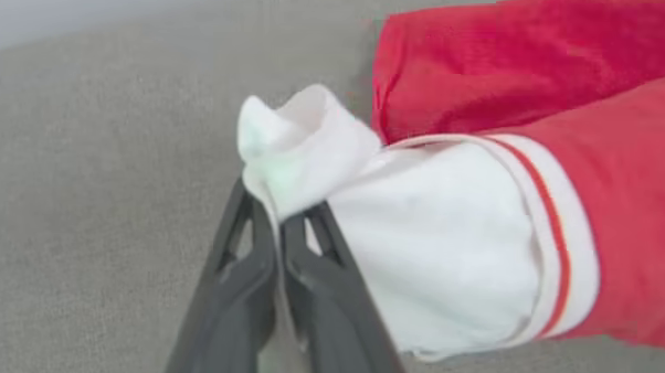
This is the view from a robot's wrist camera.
depth of point <29, 189> ... 38 cm.
point <643, 364> distance to camera ... 34 cm.
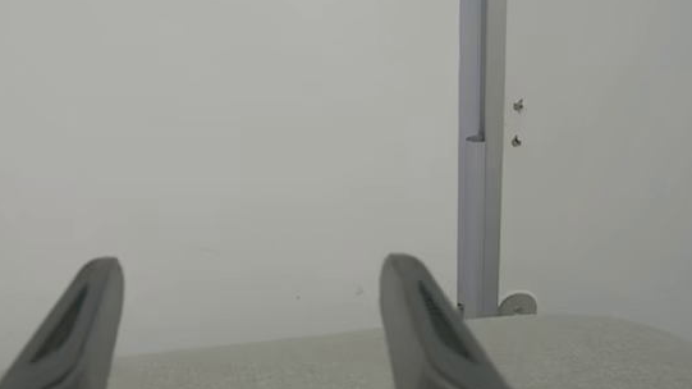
depth of point <425, 370> ... 9 cm.
point <30, 147> distance to camera ... 55 cm.
